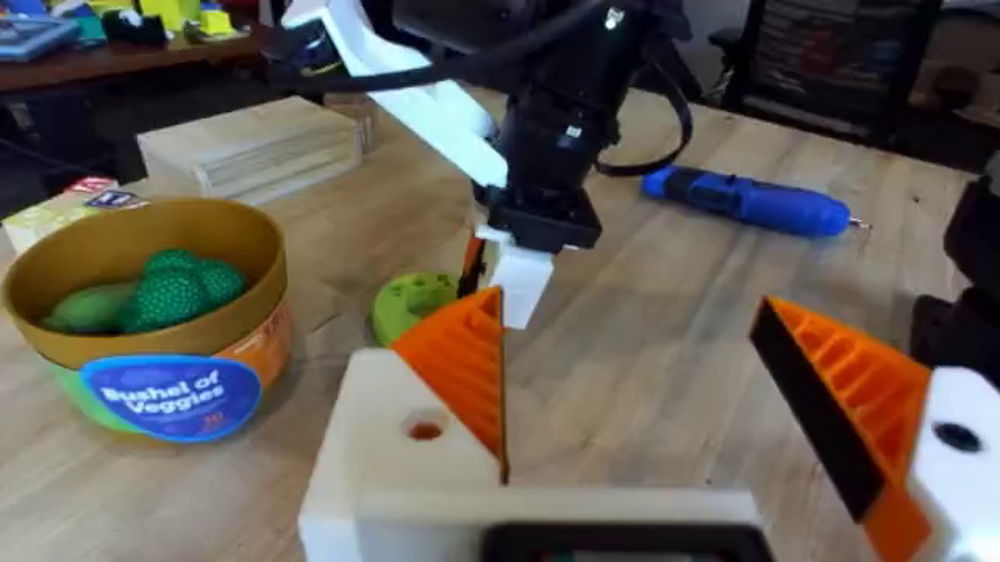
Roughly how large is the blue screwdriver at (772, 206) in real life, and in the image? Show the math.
Actual size ≈ 25.4 cm
Endpoints: (644, 179), (870, 227)
Size in pixels = √((870 - 644)² + (227 - 179)²) = 231 px
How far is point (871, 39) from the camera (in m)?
1.554
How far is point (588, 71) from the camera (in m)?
0.276
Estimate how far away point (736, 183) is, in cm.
59.3
